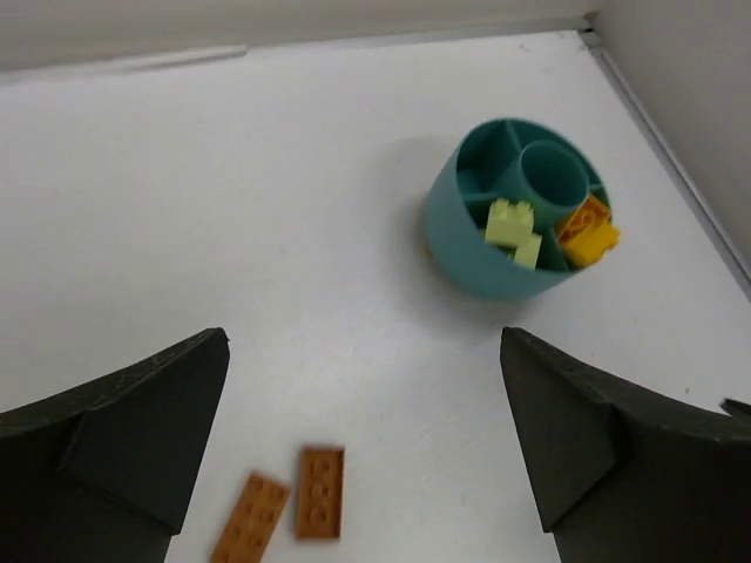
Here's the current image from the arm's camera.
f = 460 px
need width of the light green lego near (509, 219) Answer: 32 millimetres
